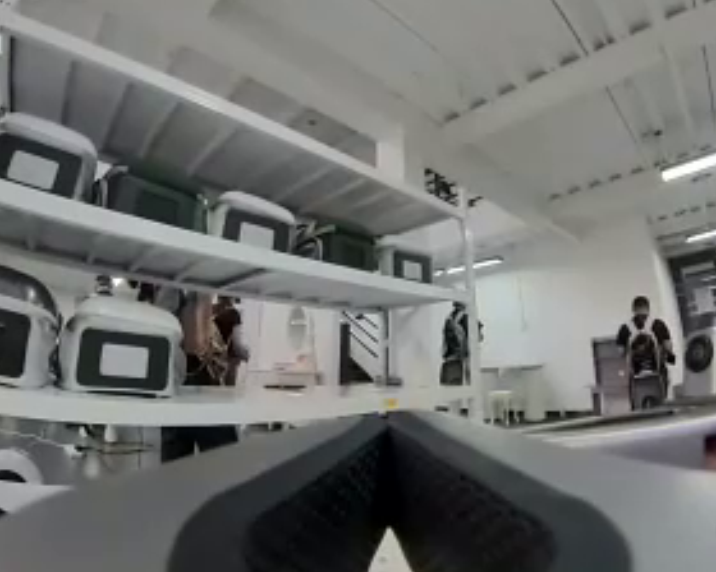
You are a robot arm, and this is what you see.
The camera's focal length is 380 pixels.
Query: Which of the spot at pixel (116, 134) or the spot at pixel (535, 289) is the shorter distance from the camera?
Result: spot at pixel (116, 134)
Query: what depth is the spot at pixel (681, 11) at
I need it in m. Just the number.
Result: 1.38
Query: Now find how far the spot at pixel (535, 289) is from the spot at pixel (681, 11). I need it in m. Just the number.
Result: 4.11
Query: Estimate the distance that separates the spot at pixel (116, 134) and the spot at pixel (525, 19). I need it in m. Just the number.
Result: 2.02
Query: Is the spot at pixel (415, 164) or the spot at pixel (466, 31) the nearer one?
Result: spot at pixel (466, 31)
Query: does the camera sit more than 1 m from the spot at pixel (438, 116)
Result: yes
